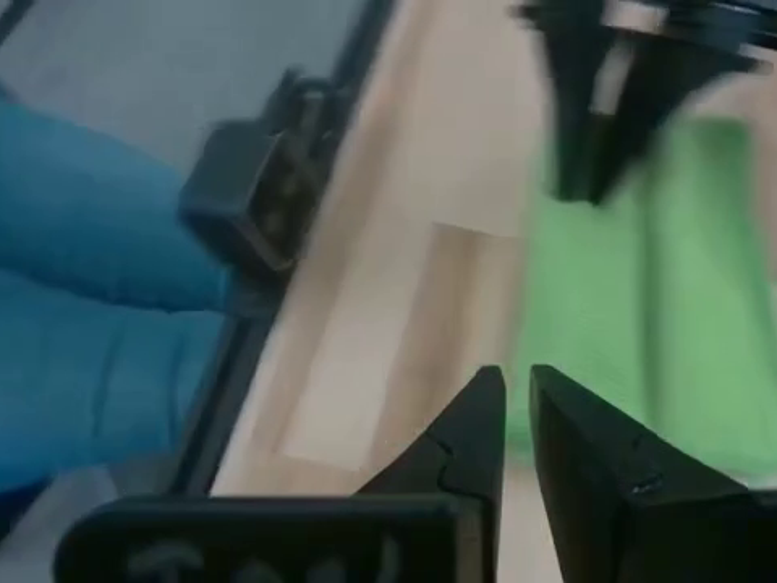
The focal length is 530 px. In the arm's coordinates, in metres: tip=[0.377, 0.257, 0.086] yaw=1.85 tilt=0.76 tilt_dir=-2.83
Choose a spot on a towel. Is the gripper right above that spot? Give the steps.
Towel: pixel (658, 308)
Where the gripper would land: (500, 445)
Gap right in the picture ≈ 0.068 m
Gap up in the picture ≈ 0.054 m
Picture right, in the arm's axes = (cos(yaw), sin(yaw)) = (cos(1.85), sin(1.85)) = (-0.276, 0.961)
Picture up, in the arm's axes = (-sin(yaw), cos(yaw)) = (-0.961, -0.276)
Move = gap right × picture right + gap up × picture up = 0.068 × (-0.276, 0.961) + 0.054 × (-0.961, -0.276) = (-0.071, 0.050) m
New position = tip + move = (0.377, 0.257) + (-0.071, 0.050) = (0.306, 0.307) m
Distance to move = √((-0.071)² + 0.050²) = 0.087 m
Lined up (within 0.02 m)? 0.087 ≥ 0.02, so no
